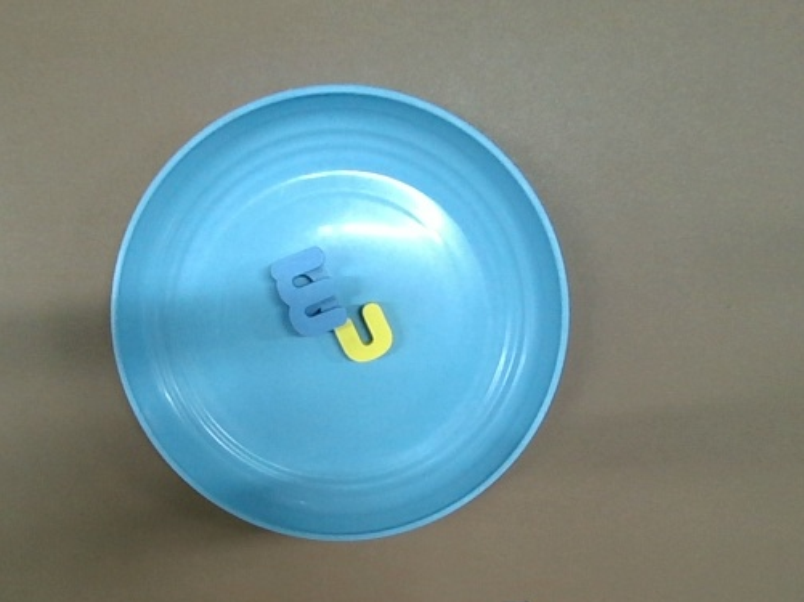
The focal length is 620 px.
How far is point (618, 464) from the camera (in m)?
0.314
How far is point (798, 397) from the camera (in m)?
0.308
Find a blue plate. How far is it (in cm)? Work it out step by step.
Position in the image: (406, 215)
Opposite edges: (113, 312), (568, 312)
Size in pixels = 568 − 113 = 455 px
True size ≈ 19.5 cm
Depth = focal length × true size / size in pixels = 620 × 19.5 / 455 = 26.6 cm
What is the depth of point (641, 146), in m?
0.277
